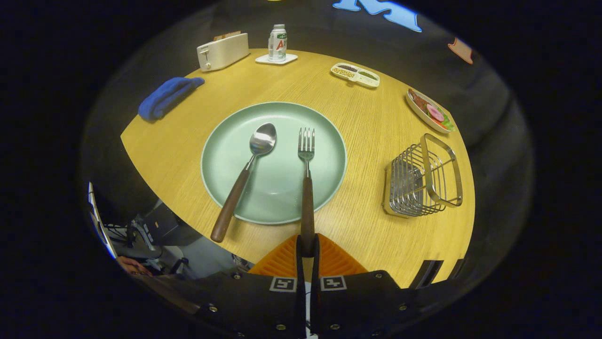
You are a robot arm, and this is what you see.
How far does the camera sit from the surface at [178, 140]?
About 228 mm.
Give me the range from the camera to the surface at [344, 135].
About 262 mm.
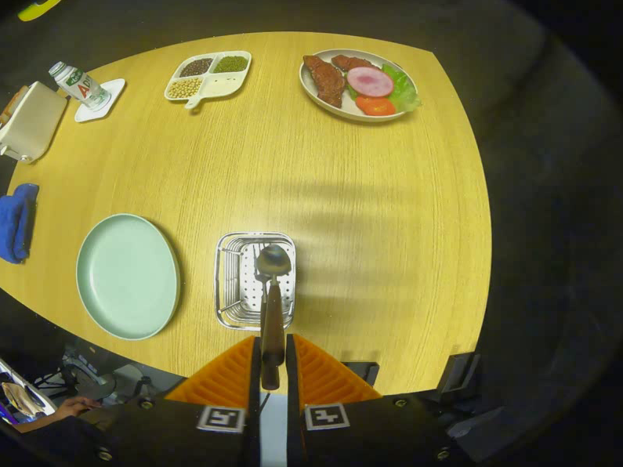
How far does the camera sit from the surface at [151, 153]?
About 359 mm.
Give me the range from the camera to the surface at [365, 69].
About 365 mm.
